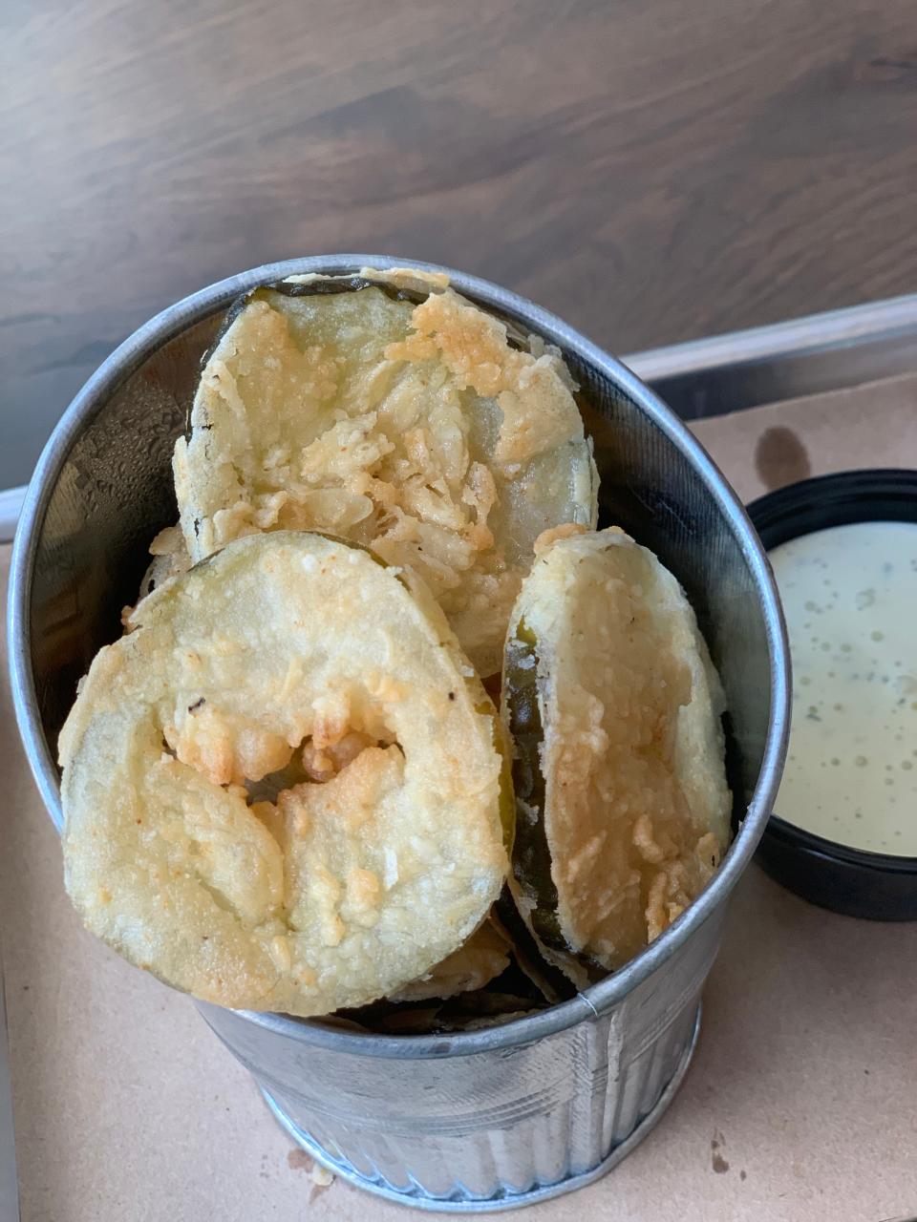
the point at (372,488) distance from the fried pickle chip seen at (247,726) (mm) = 39
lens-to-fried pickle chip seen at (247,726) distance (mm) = 205
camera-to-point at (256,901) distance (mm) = 202
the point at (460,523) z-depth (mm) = 231
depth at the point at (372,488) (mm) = 230
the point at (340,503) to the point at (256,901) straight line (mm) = 53
